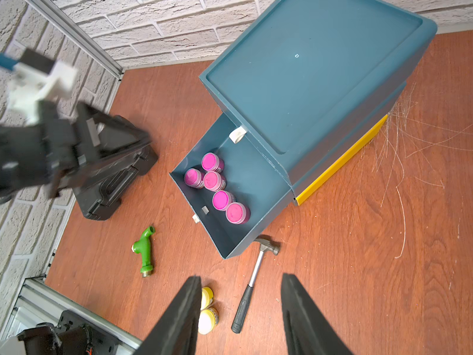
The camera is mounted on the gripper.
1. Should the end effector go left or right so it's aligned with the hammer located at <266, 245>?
Right, judging by the image.
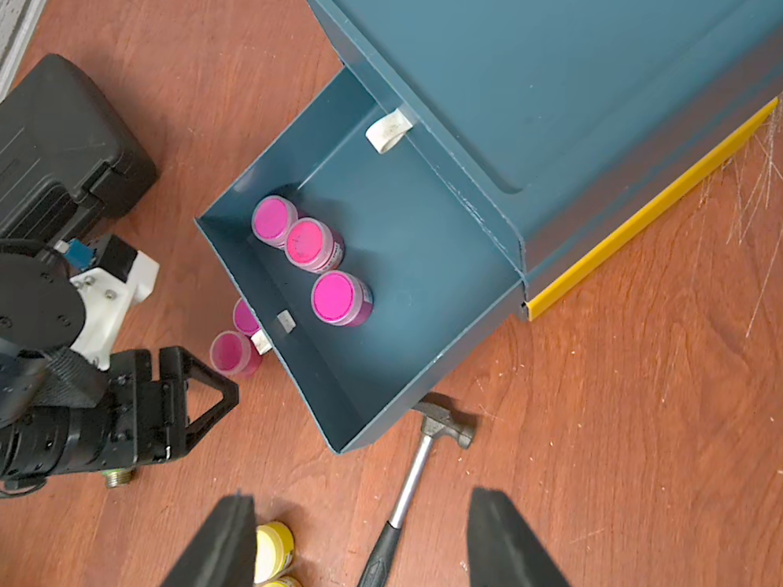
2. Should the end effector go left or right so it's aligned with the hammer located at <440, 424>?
Right, judging by the image.
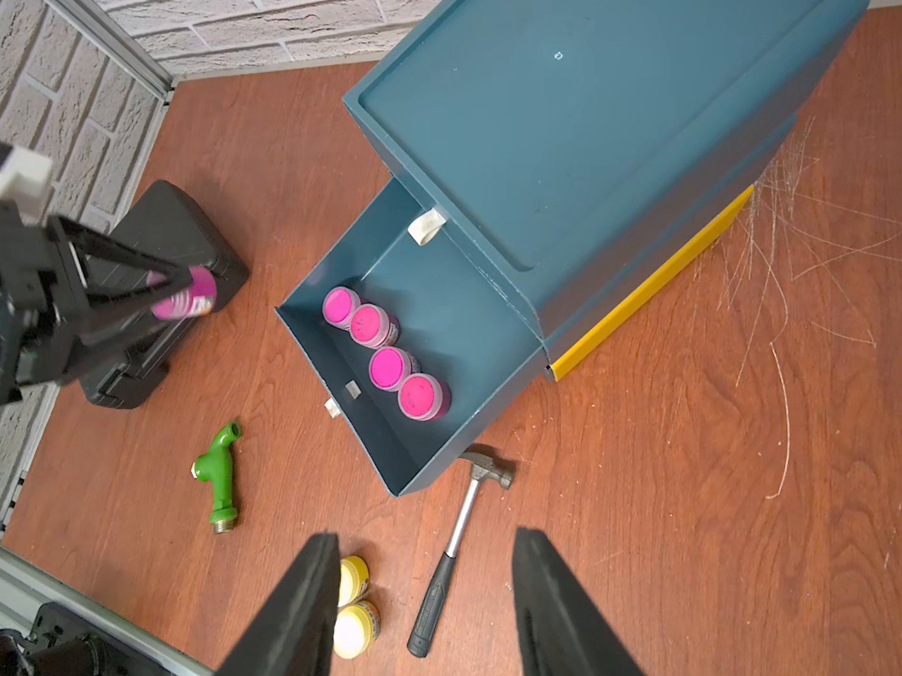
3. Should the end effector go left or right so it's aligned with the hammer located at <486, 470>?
Right, judging by the image.
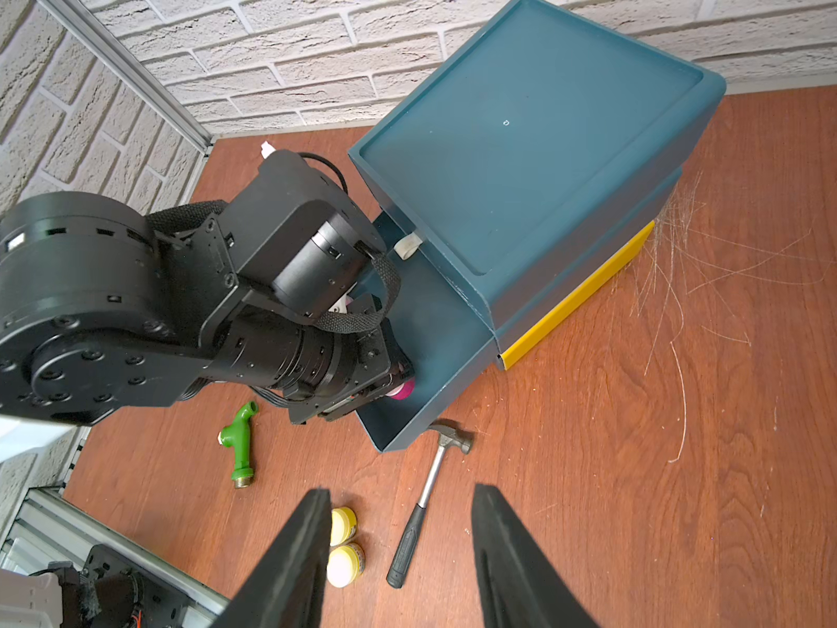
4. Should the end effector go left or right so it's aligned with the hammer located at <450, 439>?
Right, judging by the image.
